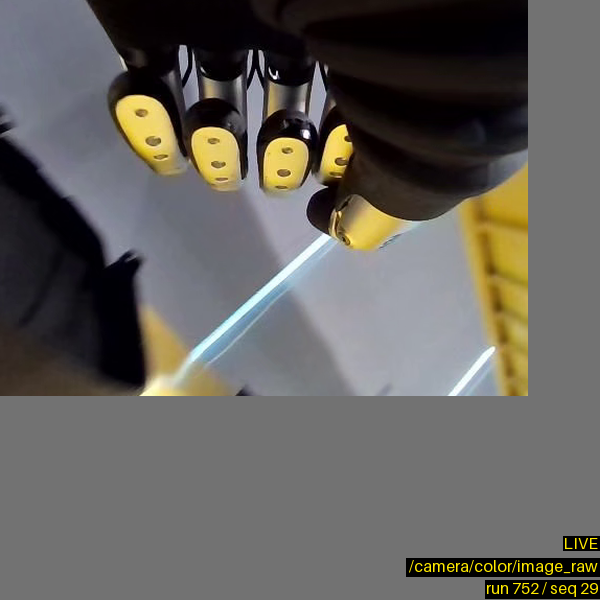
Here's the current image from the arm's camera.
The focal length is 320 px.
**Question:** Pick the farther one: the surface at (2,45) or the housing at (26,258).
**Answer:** the surface at (2,45)

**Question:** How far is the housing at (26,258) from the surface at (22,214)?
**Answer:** approx. 18 mm

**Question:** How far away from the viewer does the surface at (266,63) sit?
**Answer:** approx. 117 mm

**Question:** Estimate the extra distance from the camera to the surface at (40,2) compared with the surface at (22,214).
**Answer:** approx. 430 mm

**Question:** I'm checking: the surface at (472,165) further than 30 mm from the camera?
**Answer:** yes

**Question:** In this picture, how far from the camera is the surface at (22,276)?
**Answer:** approx. 136 mm

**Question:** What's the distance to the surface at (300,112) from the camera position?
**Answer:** approx. 117 mm

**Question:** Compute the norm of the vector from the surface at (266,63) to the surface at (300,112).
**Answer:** approx. 21 mm

